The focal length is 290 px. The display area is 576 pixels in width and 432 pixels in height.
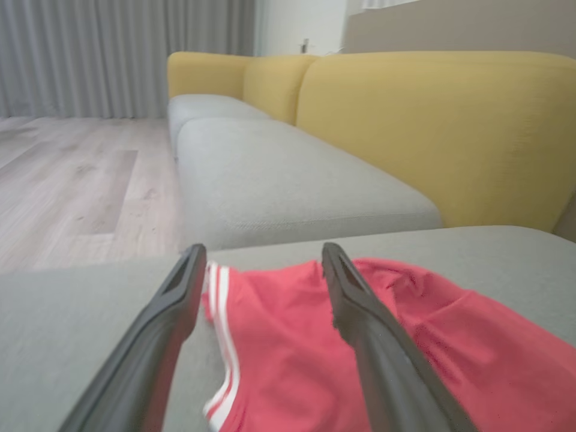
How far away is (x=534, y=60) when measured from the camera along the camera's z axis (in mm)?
624

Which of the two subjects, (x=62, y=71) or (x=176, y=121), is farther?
(x=62, y=71)

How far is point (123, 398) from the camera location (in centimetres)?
5.1

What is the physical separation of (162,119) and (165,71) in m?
0.502

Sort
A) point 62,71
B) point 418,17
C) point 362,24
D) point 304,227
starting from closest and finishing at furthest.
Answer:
point 304,227
point 418,17
point 362,24
point 62,71

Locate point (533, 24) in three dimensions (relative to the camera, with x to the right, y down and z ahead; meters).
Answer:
(0.675, -0.529, 0.844)

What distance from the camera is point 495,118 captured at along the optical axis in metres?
0.649

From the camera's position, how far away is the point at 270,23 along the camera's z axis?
278.2 centimetres

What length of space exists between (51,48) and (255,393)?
3.811 m

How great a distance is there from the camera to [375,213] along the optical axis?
629mm

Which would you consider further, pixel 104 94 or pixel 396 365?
pixel 104 94

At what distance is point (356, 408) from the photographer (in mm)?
150

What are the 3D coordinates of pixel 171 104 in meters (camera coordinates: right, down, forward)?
(-0.886, -0.848, 2.186)

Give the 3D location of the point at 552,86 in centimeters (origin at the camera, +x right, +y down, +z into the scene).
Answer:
(51.0, -25.1, 59.4)

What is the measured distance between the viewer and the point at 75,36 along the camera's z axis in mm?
2696

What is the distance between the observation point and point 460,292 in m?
0.221

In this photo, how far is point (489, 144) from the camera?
2.171 feet

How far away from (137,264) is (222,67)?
253.7 cm

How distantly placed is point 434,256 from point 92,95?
3653mm

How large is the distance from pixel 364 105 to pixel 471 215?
1.744 feet

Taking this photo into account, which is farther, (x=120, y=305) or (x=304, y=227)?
(x=304, y=227)

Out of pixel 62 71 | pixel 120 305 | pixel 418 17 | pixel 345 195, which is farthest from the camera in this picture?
pixel 62 71

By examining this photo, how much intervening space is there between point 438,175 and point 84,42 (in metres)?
3.498
